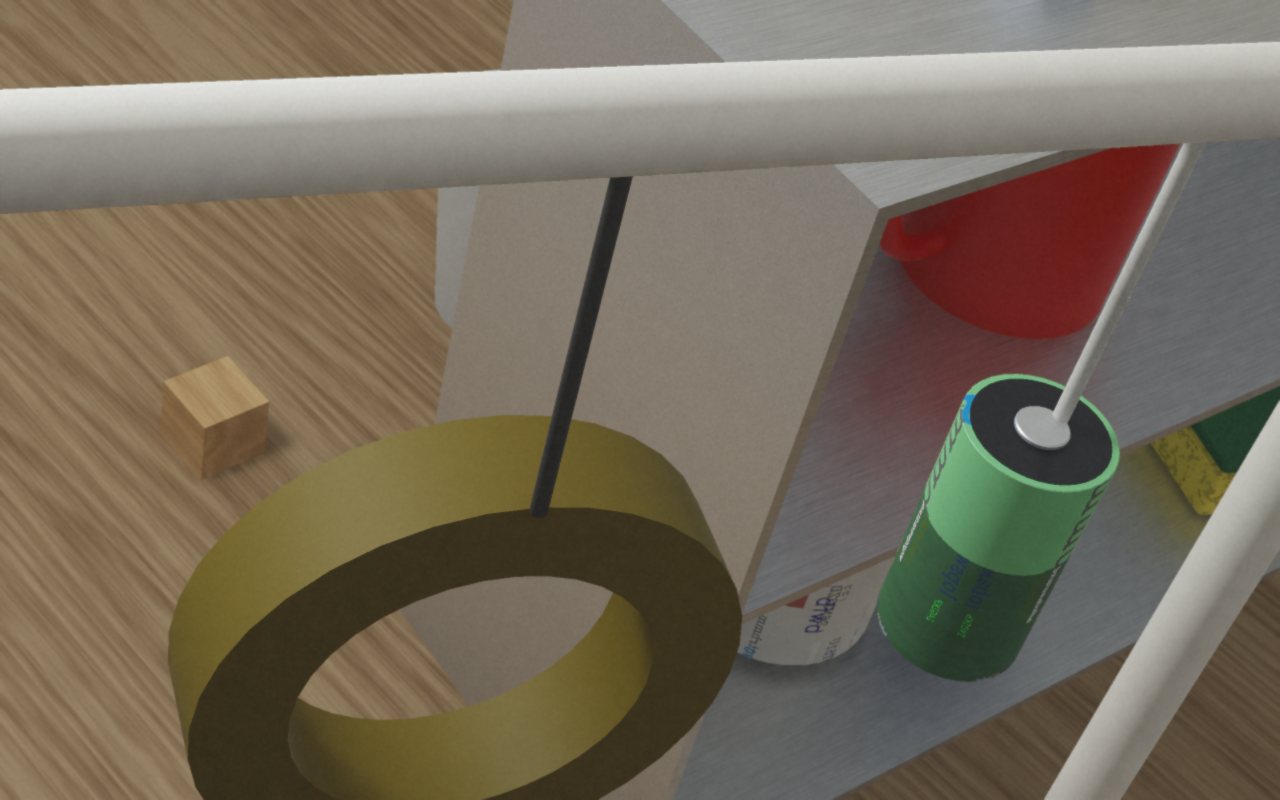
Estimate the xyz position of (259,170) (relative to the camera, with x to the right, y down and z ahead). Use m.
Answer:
(-0.053, -0.032, 0.278)

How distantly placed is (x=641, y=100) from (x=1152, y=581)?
65.4cm

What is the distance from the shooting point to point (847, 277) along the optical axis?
516mm

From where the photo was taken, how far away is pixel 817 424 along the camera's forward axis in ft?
2.238

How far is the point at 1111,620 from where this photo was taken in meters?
0.874

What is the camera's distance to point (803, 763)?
2.572 feet

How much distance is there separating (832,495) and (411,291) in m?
0.342

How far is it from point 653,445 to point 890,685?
251mm

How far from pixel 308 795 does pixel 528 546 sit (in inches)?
3.14

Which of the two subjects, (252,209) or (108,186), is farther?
(252,209)

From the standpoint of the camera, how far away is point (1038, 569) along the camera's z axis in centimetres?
40.5

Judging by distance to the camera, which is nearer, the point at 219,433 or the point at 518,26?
the point at 518,26

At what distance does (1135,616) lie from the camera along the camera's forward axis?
87.9cm

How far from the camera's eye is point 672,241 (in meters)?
0.576

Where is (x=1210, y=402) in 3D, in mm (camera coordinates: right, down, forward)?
(210, 1, 734)

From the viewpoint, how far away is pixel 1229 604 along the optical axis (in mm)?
465
